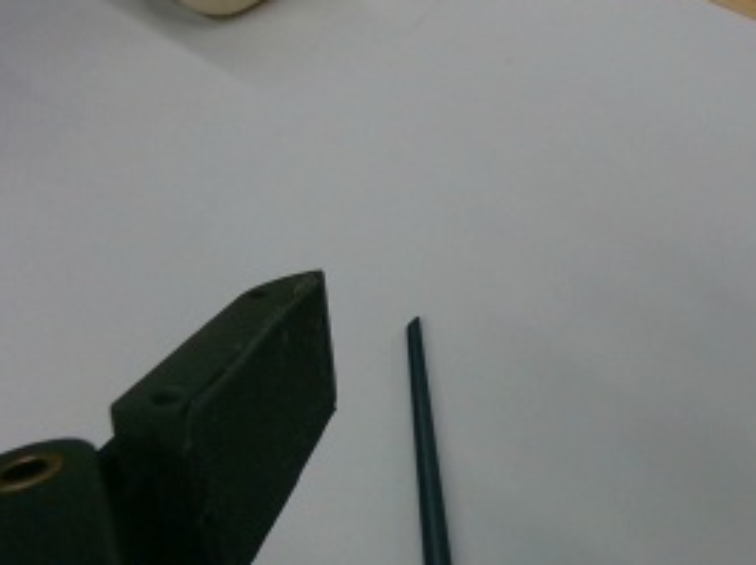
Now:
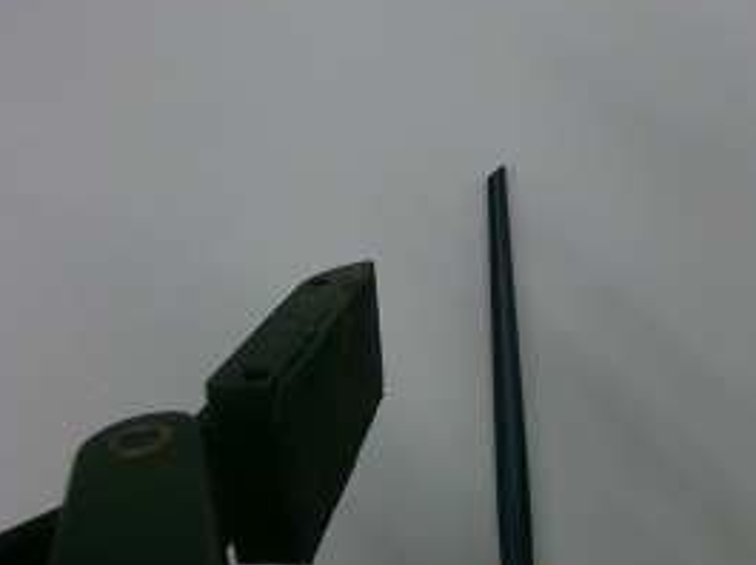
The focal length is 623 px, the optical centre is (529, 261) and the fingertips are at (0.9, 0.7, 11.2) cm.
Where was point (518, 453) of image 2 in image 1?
[441, 551]
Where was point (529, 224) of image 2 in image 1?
[441, 359]
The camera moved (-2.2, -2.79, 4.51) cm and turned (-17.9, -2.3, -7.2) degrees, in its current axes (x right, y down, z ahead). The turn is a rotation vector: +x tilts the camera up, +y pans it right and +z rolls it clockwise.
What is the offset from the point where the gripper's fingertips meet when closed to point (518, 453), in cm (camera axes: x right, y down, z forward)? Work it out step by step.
In image 1: (441, 551)
Lens distortion: small
Without the rotation = (441, 551) rotated by (17.9, 2.3, 7.2) degrees = (452, 327)
Disparity in y = 327 - 453 = -126 px
Pixels from centre = 327 - 261 = 66 px
Depth = (focal length * move down - pixels from centre * move ahead) / disparity = (623 * (-2.79) - 66 * 4.51) / (-126) = (-1738.17 - 297.66) / (-126) = -2035.83 / (-126) = 16.2 cm
Right of the camera = (x - centre x) * depth / focal length = (518 - 529) * 16.2 / 623 = -0.3 cm
Down from the camera = (y - centre y) * depth / focal length = (453 - 261) * 16.2 / 623 = 5.0 cm
From the fingertips = (right, down, depth) - fingertips = (-0.3, 5.0, 16.2) - (0.9, 0.7, 11.2) = (-1.2, 4.3, 5.0) cm
Between the fingers? no
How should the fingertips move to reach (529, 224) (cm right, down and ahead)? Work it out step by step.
In image 1: (441, 359)
Lens distortion: small
Without the rotation = (441, 359) rotated by (17.9, 2.3, 7.2) degrees = (467, 153)
Disparity in y = 153 - 224 = -71 px
Pixels from centre = 153 - 261 = -108 px
Depth = (focal length * move down - pixels from centre * move ahead) / disparity = (623 * (-2.79) - (-108) * 4.51) / (-71) = (-1738.17 - (-487.08)) / (-71) = -1251.09 / (-71) = 17.6 cm
Right of the camera = (x - centre x) * depth / focal length = (529 - 529) * 17.6 / 623 = 0.0 cm
Down from the camera = (y - centre y) * depth / focal length = (224 - 261) * 17.6 / 623 = -1.0 cm
From the fingertips = (right, down, depth) - fingertips = (0.0, -1.0, 17.6) - (0.9, 0.7, 11.2) = (-0.9, -1.7, 6.4) cm
Between the fingers? no
